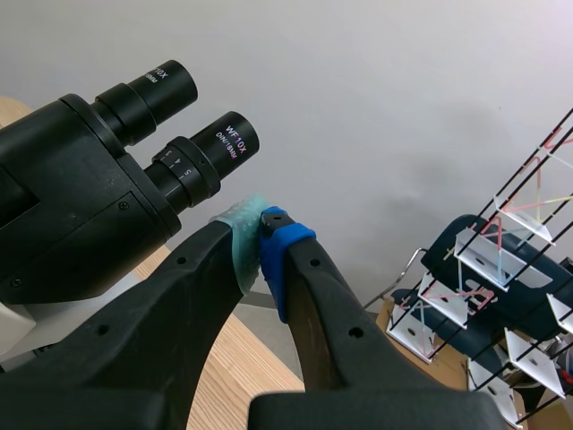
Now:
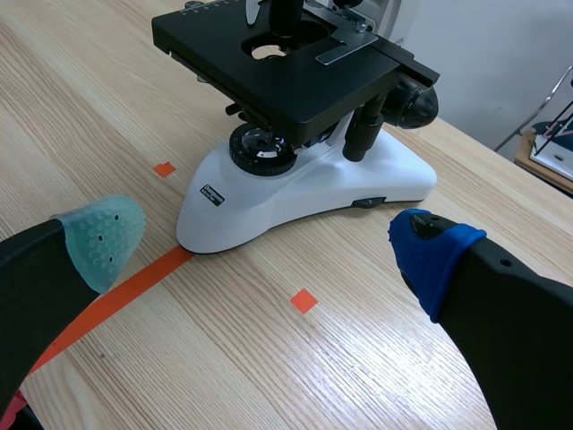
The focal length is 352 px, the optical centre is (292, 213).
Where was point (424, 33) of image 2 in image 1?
[301, 196]
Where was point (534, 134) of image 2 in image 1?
[393, 304]
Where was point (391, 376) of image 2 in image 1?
out of view
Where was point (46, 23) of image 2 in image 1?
out of view
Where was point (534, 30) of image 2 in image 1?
[392, 209]
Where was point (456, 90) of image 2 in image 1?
[330, 247]
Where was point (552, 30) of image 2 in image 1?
[406, 212]
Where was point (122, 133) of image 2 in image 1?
out of view
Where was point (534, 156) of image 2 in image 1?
[389, 330]
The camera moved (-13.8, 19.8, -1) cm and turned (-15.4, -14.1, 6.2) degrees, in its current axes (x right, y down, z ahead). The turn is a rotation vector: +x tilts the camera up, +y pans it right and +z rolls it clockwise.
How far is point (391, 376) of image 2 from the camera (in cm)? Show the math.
Match in image 1: out of view, so can't triangulate
Depth by eye: about 30.3 cm
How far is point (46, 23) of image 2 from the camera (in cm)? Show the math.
Match in image 1: out of view, so can't triangulate
Depth by eye: about 52.9 cm
